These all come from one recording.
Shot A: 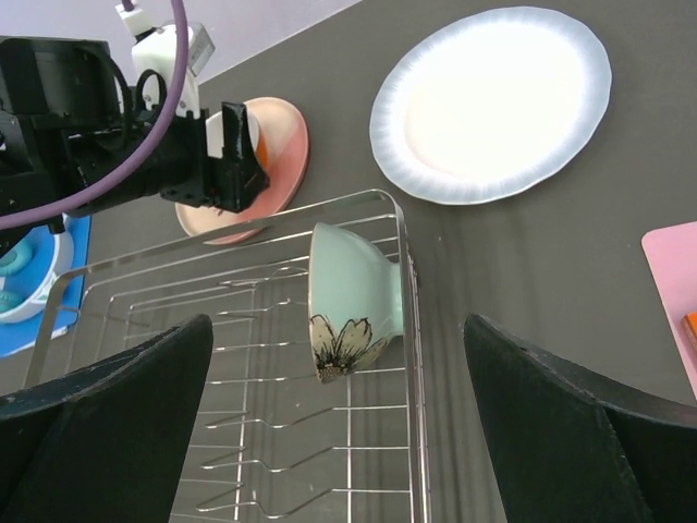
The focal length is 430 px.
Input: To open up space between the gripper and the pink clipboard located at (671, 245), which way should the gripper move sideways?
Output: left
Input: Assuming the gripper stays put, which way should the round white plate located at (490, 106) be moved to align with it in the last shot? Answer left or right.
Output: left
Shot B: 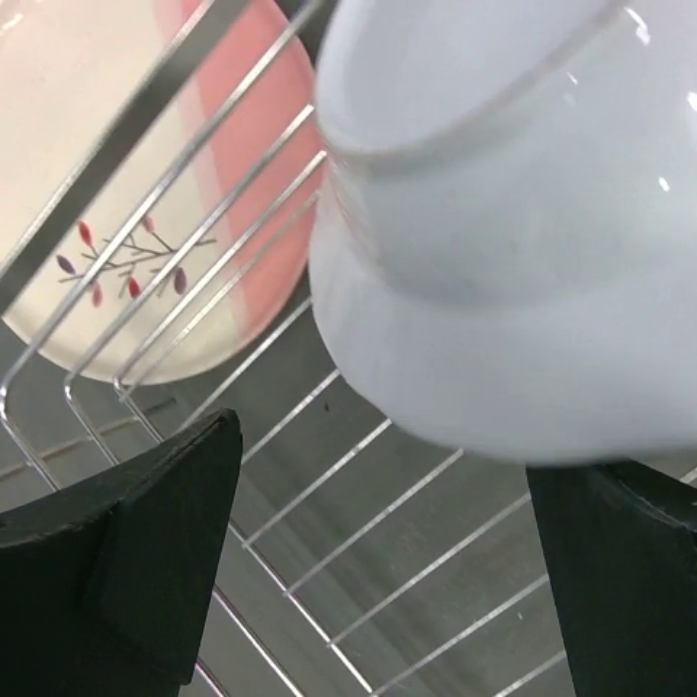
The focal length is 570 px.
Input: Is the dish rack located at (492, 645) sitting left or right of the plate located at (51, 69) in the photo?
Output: right
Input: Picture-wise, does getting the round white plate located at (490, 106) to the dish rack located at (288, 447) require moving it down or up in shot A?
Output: down
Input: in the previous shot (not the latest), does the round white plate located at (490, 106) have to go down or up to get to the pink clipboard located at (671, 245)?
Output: down
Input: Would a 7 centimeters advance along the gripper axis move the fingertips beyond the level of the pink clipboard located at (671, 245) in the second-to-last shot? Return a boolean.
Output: false
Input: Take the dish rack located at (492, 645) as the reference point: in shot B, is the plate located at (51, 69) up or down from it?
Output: up
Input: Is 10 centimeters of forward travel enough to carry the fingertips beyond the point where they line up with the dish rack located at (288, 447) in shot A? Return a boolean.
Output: true
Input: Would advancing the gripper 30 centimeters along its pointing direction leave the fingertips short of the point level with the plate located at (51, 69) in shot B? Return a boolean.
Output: false
